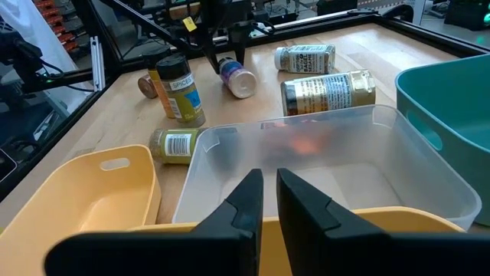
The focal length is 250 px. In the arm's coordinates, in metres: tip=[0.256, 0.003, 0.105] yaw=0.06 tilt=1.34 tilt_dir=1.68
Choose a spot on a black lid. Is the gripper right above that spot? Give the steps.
Black lid: pixel (172, 66)
Where the gripper would land: (277, 239)
Error right in the picture: about -0.119 m
Error up in the picture: about 0.274 m
Picture right, in the arm's axes = (cos(yaw), sin(yaw)) = (cos(0.06), sin(0.06)) = (0.998, 0.060)
Picture up, in the arm's axes = (-sin(yaw), cos(yaw)) = (-0.060, 0.998)
Move = error right * picture right + error up * picture up = -0.119 * (0.998, 0.060) + 0.274 * (-0.060, 0.998) = (-0.135, 0.266) m
Target = tip + move = (0.256, 0.003) + (-0.135, 0.266) = (0.121, 0.269) m
Distance to move = sqrt((-0.135)^2 + 0.266^2) = 0.298 m
Lined up (within 0.02 m)? 0.298 >= 0.02, so no
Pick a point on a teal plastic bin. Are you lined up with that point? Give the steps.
Teal plastic bin: pixel (442, 89)
Where the gripper would land: (277, 239)
Error right in the picture: about 0.212 m
Error up in the picture: about 0.191 m
Picture right, in the arm's axes = (cos(yaw), sin(yaw)) = (cos(0.06), sin(0.06)) = (0.998, 0.060)
Picture up, in the arm's axes = (-sin(yaw), cos(yaw)) = (-0.060, 0.998)
Move = error right * picture right + error up * picture up = 0.212 * (0.998, 0.060) + 0.191 * (-0.060, 0.998) = (0.200, 0.203) m
Target = tip + move = (0.256, 0.003) + (0.200, 0.203) = (0.456, 0.206) m
Distance to move = sqrt(0.200^2 + 0.203^2) = 0.285 m
Lined up (within 0.02 m)? 0.285 >= 0.02, so no
